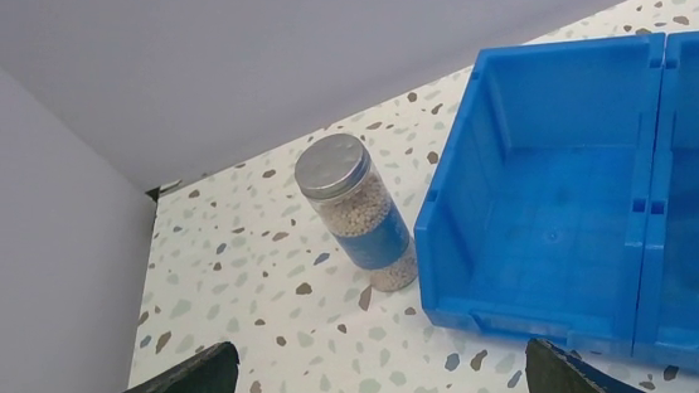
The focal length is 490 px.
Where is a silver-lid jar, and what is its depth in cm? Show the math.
Pixel: (358, 208)
Endpoints: (329, 230), (390, 198)
Size in pixels = √((390 - 329)² + (230 - 198)²) = 69 px
Actual size ≈ 5.6 cm
Distance = focal length × actual size / size in pixels = 490 × 5.6 / 69 = 39.8 cm
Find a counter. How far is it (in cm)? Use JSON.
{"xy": [251, 276], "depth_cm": 54.0}
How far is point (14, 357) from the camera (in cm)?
44.3
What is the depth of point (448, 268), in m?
0.391
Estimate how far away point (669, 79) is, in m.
0.351
